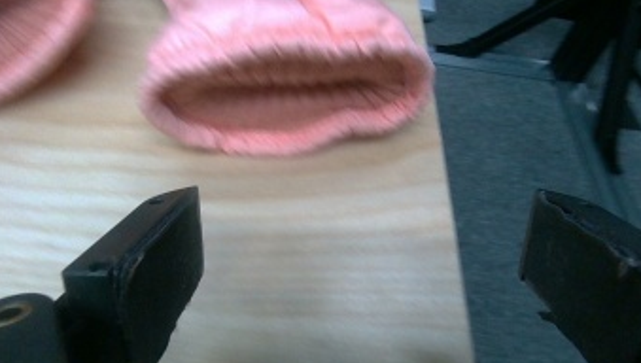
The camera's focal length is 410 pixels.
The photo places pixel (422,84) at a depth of 5.9 inches.
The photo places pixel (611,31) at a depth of 41.2 inches.
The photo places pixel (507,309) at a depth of 30.1 inches.
